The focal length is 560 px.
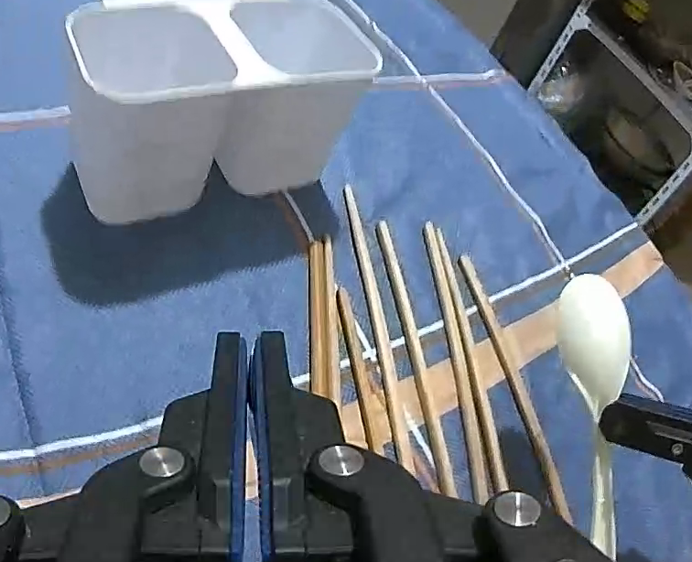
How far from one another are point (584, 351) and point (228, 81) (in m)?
0.20

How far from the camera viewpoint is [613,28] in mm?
1525

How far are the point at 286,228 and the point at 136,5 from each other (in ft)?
0.49

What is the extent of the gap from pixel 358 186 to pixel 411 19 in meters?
0.28

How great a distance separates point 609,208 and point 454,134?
0.16 meters

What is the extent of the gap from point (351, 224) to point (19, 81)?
0.23 m

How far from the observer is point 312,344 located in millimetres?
284

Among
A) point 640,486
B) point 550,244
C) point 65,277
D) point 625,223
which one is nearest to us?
point 65,277

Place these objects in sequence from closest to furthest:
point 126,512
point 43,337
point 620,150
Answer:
1. point 126,512
2. point 43,337
3. point 620,150

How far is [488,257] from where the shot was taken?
370 mm

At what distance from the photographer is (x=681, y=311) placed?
41.9cm

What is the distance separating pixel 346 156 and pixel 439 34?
25.4 cm

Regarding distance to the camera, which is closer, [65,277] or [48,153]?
[65,277]

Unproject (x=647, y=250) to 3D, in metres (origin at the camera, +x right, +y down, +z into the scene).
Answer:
(0.270, -0.018, 0.450)

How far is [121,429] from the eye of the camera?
224 mm

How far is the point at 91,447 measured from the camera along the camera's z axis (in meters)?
0.21

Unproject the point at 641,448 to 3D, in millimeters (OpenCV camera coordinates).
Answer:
(127, 73, 209)

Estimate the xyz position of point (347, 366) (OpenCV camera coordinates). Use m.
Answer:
(0.001, 0.044, 0.286)

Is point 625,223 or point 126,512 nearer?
point 126,512

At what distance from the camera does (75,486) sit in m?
0.20

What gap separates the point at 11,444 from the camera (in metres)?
0.20

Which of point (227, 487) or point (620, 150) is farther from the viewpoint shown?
point (620, 150)

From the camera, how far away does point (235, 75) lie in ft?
0.79
